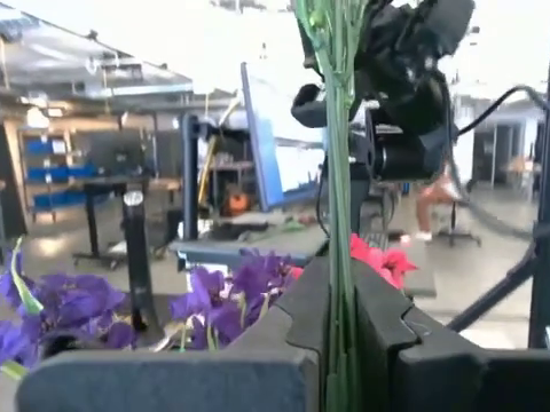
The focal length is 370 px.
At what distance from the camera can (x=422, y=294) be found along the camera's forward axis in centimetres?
91.6

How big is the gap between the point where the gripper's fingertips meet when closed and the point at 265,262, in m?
0.145

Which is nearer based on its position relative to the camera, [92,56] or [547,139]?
[547,139]

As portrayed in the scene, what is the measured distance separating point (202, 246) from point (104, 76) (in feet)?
16.637

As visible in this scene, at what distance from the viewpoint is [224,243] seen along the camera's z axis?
113.3cm

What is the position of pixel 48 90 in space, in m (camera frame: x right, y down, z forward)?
(-3.092, -1.577, 5.270)

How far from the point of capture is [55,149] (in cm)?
515.8

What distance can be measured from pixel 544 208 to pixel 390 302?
671mm

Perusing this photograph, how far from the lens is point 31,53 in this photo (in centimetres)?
513.4

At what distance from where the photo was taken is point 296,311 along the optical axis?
0.071 meters

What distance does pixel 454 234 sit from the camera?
4.399 m

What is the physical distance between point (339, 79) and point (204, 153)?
3.738ft

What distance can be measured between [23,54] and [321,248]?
5.740 m

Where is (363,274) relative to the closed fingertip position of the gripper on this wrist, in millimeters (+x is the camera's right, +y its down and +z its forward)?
(5, -3, -17)

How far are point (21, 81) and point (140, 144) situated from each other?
7.996ft

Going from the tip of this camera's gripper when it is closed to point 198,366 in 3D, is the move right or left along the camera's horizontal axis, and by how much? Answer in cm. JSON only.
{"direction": "left", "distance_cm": 2.4}

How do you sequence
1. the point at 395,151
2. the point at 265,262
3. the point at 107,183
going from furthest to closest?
the point at 107,183
the point at 395,151
the point at 265,262

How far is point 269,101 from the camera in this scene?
1102 millimetres

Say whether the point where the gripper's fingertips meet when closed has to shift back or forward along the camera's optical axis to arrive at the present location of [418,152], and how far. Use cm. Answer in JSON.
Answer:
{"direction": "forward", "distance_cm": 27.4}

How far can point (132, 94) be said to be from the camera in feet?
17.384

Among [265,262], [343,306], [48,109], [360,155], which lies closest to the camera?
[343,306]

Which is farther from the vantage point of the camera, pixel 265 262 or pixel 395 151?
pixel 395 151

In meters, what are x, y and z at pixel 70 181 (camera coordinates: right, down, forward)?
(-2.710, -0.326, 5.095)

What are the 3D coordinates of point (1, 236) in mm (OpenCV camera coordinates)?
(-2662, 298, 3769)

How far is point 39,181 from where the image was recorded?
16.576ft

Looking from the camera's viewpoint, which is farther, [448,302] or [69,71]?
[69,71]

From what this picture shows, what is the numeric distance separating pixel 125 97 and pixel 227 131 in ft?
15.515
